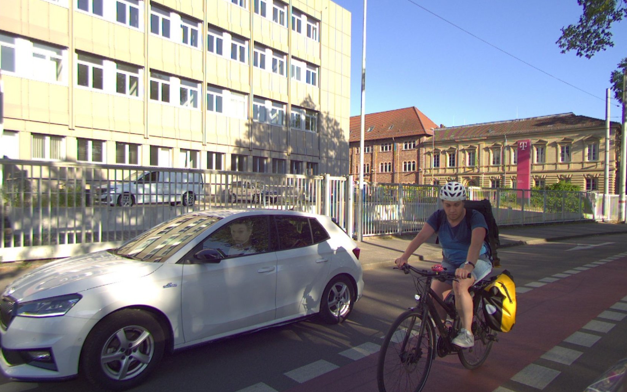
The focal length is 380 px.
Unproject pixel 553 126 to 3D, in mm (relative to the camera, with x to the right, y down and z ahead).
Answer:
(31043, -8689, 50603)

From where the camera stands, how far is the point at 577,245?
13.4m

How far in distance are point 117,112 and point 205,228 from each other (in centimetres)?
2497

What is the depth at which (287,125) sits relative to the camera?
36.6m

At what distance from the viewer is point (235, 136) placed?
31952 millimetres

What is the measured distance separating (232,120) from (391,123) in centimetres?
4310

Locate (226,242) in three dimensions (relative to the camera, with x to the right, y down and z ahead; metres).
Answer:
(-1.14, 0.59, 4.85)

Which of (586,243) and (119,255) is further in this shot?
(586,243)

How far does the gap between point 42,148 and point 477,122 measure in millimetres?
58445

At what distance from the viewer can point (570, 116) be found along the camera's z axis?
5210cm

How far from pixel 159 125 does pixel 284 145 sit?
490 inches

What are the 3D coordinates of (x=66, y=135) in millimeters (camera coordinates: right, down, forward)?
(-15196, -3576, 22534)

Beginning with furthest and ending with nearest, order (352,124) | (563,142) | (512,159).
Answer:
(352,124) > (512,159) > (563,142)

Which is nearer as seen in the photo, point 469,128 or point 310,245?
point 310,245

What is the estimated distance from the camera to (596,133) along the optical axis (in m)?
47.6

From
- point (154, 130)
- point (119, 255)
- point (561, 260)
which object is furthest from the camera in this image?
point (154, 130)

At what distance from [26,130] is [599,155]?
58097 millimetres

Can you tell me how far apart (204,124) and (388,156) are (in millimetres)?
43338

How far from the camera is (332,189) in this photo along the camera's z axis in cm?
1224

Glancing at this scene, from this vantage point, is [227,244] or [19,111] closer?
[227,244]

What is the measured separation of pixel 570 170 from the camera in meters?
49.4

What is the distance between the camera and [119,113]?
25.0 meters

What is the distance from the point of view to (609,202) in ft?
89.8
